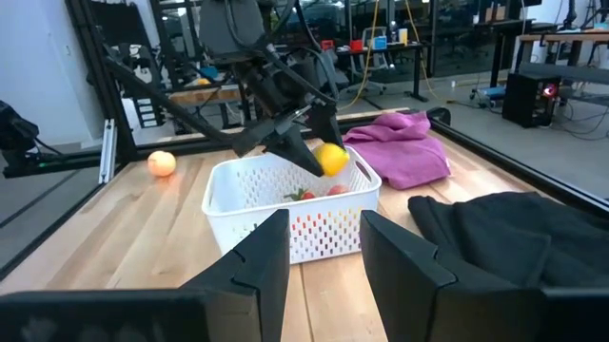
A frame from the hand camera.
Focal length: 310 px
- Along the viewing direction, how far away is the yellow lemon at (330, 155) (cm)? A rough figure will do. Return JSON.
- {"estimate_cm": 39}
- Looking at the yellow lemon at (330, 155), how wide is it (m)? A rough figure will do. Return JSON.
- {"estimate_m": 0.04}
